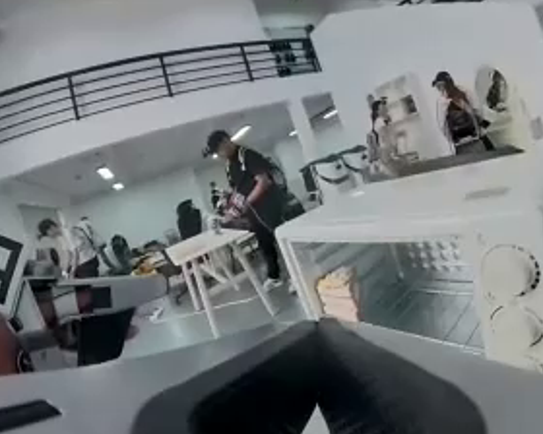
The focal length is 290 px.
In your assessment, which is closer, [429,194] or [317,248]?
[429,194]

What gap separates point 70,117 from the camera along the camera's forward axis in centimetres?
397.9

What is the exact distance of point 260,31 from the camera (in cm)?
503.3

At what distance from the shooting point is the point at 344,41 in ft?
14.779

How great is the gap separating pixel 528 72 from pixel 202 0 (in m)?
5.391

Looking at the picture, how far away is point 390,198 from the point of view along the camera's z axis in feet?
1.340

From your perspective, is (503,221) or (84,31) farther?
(84,31)

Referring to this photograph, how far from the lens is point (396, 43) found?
364.4 cm

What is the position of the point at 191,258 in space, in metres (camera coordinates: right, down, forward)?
(-0.578, 0.302, 2.120)

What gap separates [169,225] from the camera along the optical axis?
25.078 ft

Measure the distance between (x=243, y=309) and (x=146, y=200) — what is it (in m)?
5.542

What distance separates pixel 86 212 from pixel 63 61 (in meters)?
3.834

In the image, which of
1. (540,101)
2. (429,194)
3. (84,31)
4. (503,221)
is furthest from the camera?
(84,31)

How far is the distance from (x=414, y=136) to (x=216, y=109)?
3236mm

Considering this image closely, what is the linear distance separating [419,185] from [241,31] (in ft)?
18.636

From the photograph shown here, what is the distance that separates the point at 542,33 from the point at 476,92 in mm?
1095

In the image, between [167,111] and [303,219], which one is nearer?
[303,219]

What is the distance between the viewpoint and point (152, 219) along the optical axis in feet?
24.338

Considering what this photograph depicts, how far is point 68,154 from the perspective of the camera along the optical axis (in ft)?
12.770

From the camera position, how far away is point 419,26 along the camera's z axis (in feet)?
10.601

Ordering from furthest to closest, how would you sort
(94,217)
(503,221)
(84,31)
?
(94,217)
(84,31)
(503,221)

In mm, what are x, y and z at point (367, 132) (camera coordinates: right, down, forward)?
(1678, -1480, 4812)

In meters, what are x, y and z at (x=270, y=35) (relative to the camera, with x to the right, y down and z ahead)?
(-0.120, -3.753, 5.424)
